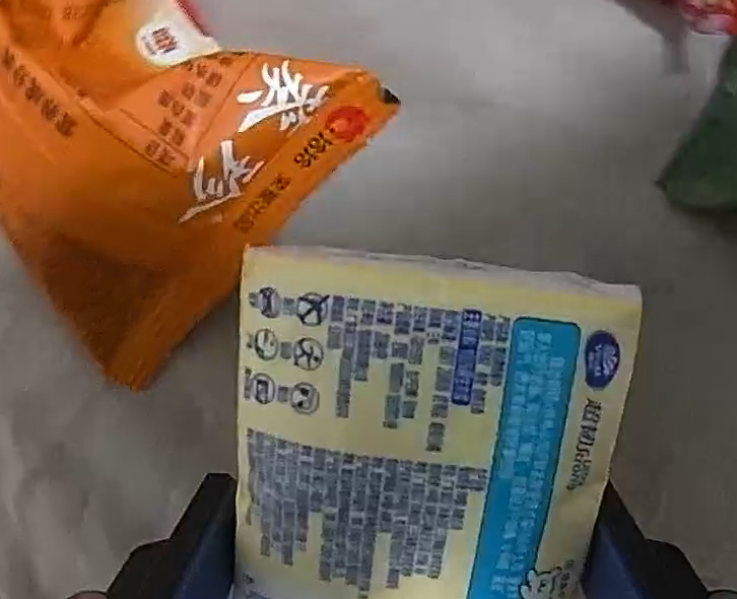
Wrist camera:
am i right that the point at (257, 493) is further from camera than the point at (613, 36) No.
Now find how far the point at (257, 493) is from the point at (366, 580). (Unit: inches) About 0.8 inches.
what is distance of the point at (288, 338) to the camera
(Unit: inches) About 3.3 inches.
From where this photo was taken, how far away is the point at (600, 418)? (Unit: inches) About 3.2 inches.
